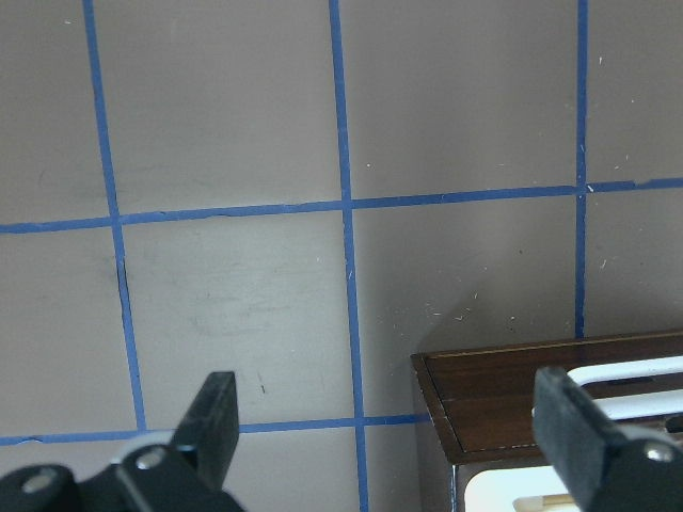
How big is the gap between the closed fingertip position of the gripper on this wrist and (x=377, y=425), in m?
0.412

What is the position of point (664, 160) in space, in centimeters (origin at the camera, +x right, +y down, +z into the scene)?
(32.0, -9.6, 50.5)

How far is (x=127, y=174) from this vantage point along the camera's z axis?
506 mm

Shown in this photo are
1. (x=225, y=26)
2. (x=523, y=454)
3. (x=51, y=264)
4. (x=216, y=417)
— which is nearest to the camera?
(x=216, y=417)

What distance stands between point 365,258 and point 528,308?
181mm

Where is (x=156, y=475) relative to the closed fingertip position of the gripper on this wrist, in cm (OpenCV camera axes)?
(-4.8, 0.3, -6.6)

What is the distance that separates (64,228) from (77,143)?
89 mm

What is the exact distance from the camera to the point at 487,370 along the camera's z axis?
472 mm

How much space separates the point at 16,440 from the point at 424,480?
17.48 inches

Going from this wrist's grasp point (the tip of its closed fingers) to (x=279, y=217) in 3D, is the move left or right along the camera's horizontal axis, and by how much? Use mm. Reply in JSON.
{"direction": "left", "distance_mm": 84}

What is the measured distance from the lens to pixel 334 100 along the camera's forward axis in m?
0.497

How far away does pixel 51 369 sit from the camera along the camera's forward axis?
535 mm

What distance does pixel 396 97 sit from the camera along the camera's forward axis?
0.497 m

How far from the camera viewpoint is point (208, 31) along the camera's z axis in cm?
48.7

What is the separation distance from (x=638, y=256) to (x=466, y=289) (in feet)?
0.596

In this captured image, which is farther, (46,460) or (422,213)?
(46,460)

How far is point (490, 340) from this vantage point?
531 mm

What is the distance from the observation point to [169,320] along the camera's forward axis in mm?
528

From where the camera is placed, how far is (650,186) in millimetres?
509

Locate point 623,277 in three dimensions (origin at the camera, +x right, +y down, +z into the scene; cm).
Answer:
(28.7, 2.4, 52.2)

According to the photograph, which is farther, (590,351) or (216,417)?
(590,351)

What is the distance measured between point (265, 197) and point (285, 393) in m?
0.210

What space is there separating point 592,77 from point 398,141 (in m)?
0.202

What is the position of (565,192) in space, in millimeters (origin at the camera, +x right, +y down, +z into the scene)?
(220, -64, 510)

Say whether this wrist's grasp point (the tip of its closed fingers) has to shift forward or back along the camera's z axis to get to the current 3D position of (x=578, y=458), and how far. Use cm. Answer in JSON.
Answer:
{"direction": "back", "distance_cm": 4.6}

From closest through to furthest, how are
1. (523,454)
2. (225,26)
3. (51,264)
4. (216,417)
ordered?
(216,417) < (523,454) < (225,26) < (51,264)

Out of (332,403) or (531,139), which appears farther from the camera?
(332,403)
